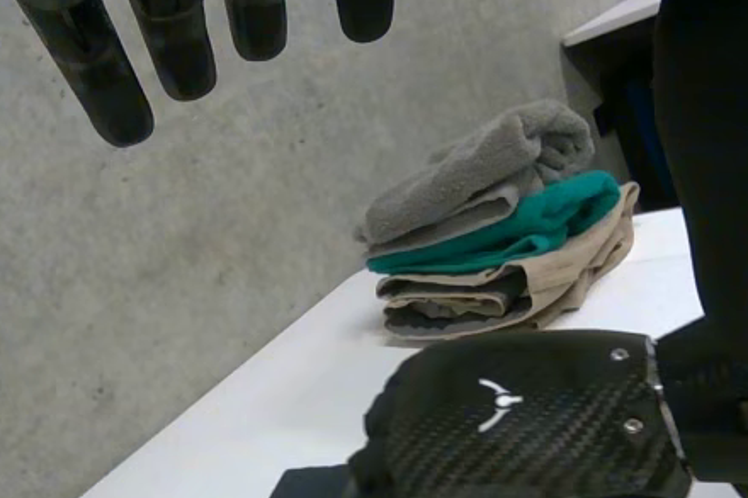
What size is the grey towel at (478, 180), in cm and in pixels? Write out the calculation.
Real span ≈ 23.6 cm
Opposite edges: (369, 248), (580, 118)
Apparent span = √((580 − 369)² + (248 − 118)²) = 248 px
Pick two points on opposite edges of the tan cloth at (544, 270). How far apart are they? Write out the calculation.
Real span ≈ 25.7 cm
Opposite edges: (390, 331), (632, 237)
Apparent span = √((632 − 390)² + (331 − 237)²) = 260 px
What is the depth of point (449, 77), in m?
1.276
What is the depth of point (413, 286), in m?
0.647
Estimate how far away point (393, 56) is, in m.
1.148
